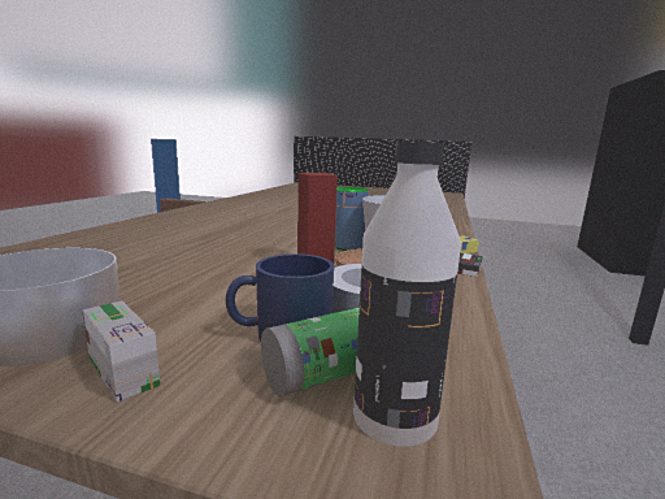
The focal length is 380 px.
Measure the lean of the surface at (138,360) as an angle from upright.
0°

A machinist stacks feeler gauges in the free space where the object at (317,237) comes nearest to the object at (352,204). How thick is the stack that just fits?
98 millimeters

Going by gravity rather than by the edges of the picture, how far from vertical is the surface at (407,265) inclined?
0°

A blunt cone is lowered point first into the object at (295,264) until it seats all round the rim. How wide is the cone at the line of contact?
73 millimeters

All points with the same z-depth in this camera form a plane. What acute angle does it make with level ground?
75°

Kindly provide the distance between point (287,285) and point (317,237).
242 millimeters

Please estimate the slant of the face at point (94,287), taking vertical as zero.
1°

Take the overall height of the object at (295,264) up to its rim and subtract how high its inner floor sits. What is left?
76 millimeters

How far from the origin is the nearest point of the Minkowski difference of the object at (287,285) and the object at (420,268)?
83 millimeters

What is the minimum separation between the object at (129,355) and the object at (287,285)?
81 millimeters

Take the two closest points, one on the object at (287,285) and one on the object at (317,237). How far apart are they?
152 millimeters

